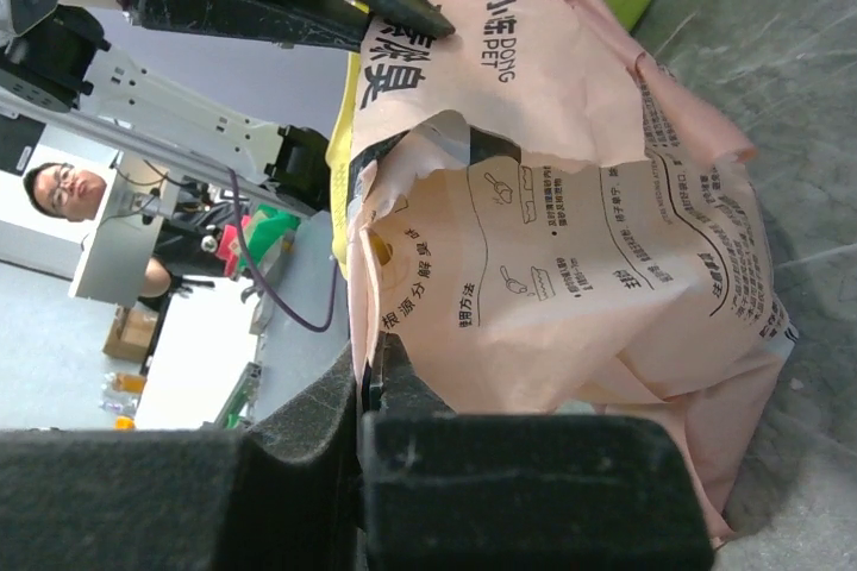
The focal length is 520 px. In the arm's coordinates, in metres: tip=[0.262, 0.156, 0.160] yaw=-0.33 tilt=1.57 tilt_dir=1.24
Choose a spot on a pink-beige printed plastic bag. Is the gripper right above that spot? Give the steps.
Pink-beige printed plastic bag: at (558, 267)
Spot straight below the gripper: (481, 381)
Offset right in the picture: about 0.025 m
Offset up in the picture: about 0.039 m
Picture right, in the arm's axes = (cos(yaw), sin(yaw)) = (cos(-0.33), sin(-0.33)) = (0.946, -0.324)
Picture up, in the arm's axes = (-sin(yaw), cos(yaw)) = (0.324, 0.946)
Move = offset right * picture right + offset up * picture up = 0.025 * (0.946, -0.324) + 0.039 * (0.324, 0.946) = (0.036, 0.029) m
Target = tip + move = (0.262, 0.156) + (0.036, 0.029) = (0.298, 0.185) m
Length of the move = sqrt(0.036^2 + 0.029^2) = 0.046 m
Lined up (within 0.02 m)? 0.046 >= 0.02, so no
